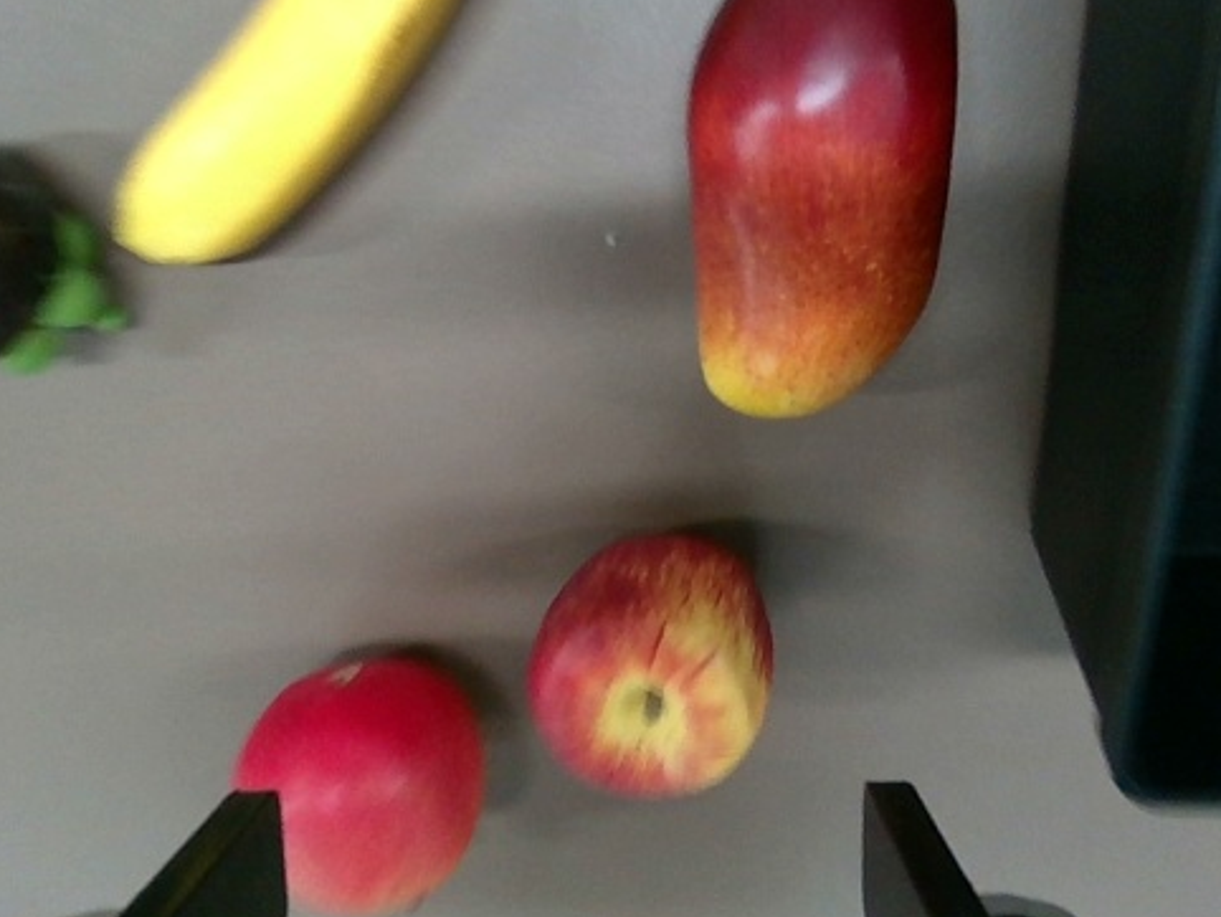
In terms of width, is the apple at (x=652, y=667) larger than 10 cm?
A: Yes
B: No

B

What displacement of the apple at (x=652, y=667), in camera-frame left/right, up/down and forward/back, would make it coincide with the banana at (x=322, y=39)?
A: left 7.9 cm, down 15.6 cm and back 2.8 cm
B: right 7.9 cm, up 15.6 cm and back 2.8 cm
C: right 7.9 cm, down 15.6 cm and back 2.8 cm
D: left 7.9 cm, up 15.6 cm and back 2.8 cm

D

